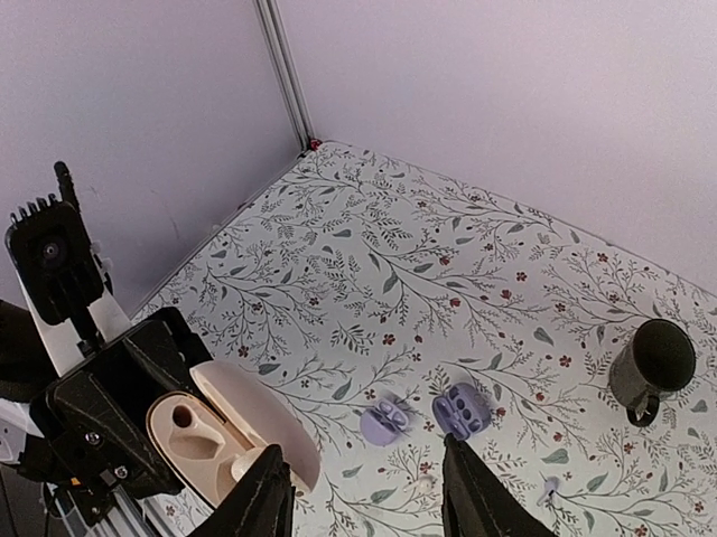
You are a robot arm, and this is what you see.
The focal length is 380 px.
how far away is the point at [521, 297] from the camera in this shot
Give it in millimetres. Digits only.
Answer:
500
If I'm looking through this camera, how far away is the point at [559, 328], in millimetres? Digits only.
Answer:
460
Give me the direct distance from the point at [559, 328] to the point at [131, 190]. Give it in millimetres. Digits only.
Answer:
708
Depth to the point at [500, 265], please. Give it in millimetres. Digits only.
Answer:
538
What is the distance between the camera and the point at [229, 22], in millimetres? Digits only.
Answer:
570
